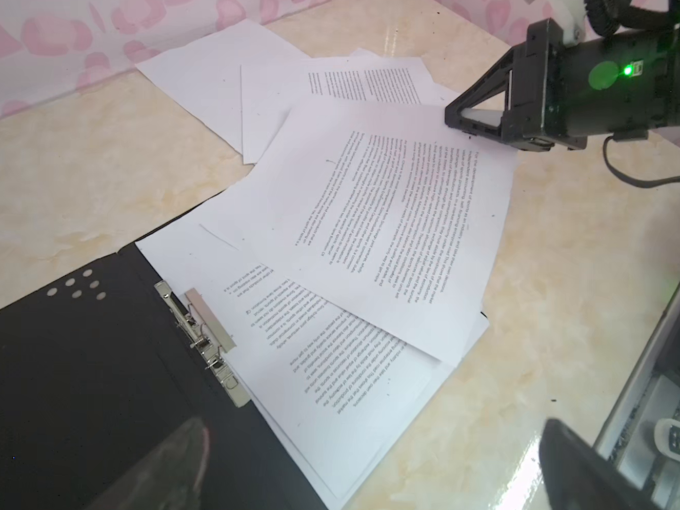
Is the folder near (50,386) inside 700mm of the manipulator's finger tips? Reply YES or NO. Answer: YES.
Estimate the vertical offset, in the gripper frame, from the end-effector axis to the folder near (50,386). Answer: Down by 134mm.
